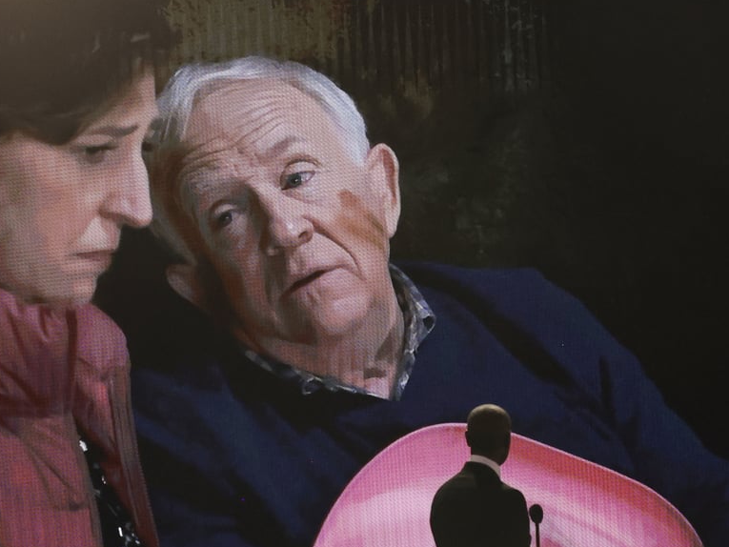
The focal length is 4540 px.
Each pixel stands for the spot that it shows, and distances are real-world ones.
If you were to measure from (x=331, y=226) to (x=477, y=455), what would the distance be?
6.14 metres

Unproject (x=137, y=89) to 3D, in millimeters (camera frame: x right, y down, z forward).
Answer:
(-885, -719, 17701)

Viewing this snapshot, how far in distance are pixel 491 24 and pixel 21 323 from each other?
219 centimetres

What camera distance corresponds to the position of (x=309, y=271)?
17734 mm

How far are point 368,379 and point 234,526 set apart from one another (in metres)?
0.78

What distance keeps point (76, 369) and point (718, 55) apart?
2.81 m

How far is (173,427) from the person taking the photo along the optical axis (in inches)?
688

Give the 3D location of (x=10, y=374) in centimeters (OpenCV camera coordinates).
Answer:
(-136, 39, 1744)

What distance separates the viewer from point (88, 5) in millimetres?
17727

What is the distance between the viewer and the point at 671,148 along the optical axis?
58.3 feet

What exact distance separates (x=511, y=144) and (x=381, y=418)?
1.19 meters

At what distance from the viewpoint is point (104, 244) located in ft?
57.8

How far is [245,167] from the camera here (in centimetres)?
1781

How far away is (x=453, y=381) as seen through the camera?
57.9ft

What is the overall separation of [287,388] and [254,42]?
1.38m

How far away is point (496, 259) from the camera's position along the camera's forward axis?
17.7 meters

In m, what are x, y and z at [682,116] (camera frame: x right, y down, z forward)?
(1.24, -0.61, 17.80)

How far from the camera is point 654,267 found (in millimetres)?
17749
